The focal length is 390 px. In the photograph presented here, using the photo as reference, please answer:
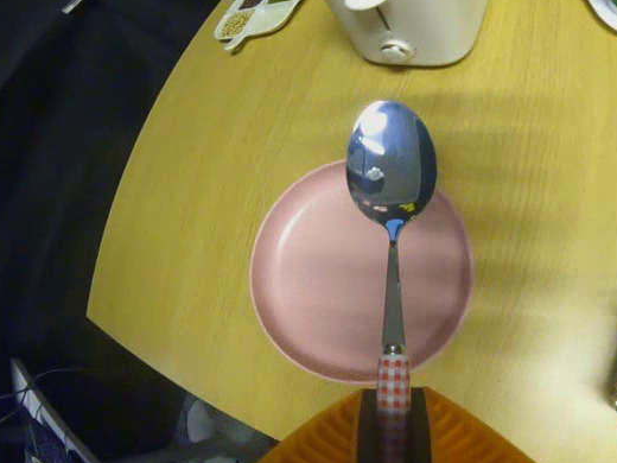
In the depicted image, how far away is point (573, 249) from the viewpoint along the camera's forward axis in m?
0.249

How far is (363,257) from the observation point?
33.8 cm

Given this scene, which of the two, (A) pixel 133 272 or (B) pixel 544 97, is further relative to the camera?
(A) pixel 133 272

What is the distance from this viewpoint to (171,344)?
45.5 cm

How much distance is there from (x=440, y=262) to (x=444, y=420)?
20.5cm

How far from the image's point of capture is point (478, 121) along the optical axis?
0.319 meters

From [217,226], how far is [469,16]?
372 mm

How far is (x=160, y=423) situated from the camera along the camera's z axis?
126.4 cm

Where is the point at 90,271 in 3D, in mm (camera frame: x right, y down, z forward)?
(-631, 117, 982)

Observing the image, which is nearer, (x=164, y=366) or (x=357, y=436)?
(x=357, y=436)

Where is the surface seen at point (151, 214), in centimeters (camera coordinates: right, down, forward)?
(-23.0, -3.0, 53.4)

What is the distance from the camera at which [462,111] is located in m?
0.330

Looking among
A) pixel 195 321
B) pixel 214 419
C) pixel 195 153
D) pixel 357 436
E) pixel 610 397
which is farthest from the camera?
pixel 214 419

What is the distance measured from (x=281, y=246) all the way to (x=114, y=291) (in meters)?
0.341

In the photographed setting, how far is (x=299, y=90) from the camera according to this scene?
0.445 m

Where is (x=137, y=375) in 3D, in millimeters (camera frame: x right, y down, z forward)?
(-613, 537, 1154)

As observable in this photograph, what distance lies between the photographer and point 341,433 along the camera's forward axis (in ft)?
0.345

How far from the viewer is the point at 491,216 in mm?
292

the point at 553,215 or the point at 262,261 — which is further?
the point at 262,261

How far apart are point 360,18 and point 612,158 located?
10.39 inches

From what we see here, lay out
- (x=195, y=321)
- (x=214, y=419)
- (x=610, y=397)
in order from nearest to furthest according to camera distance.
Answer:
(x=610, y=397)
(x=195, y=321)
(x=214, y=419)

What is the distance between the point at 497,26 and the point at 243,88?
13.21 inches

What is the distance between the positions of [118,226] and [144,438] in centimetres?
115.3
